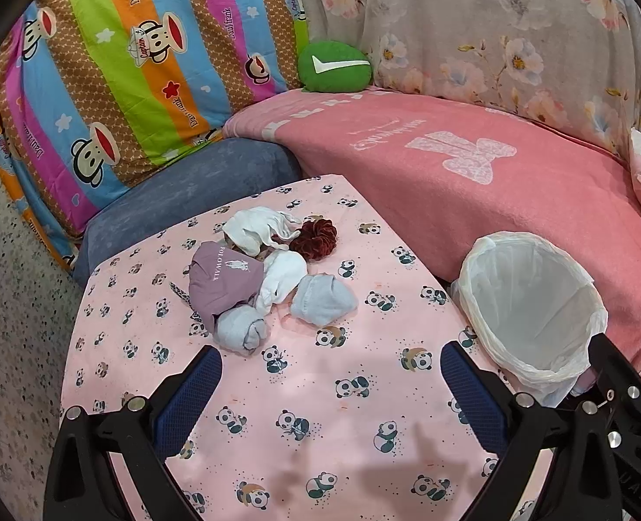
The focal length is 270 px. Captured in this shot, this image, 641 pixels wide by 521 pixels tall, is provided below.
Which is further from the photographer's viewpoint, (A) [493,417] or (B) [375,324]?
(B) [375,324]

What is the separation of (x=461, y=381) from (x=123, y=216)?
87.5 cm

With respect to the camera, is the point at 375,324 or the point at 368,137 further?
the point at 368,137

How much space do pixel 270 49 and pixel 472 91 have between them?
0.850 m

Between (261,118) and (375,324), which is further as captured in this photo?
(261,118)

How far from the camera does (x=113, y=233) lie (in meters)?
0.578

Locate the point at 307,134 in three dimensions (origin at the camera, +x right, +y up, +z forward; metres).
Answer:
(-0.039, 0.349, 0.689)

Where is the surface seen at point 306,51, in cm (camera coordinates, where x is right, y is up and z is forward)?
(-7.9, 99.0, 98.6)

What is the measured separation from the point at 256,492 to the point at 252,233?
0.326 m

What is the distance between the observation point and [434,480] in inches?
6.60

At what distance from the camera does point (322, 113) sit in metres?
0.798

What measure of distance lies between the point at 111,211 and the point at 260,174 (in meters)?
0.542

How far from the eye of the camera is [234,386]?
0.270 meters

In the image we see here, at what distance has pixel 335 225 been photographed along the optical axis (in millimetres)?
442

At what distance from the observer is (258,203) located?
529mm

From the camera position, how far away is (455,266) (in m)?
0.495

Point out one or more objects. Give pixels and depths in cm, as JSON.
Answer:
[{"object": "panda-print table", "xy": [325, 440], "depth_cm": 21.8}, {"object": "dark red scrunchie", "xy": [314, 240], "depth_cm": 37.4}]

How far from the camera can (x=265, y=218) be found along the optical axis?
0.384m
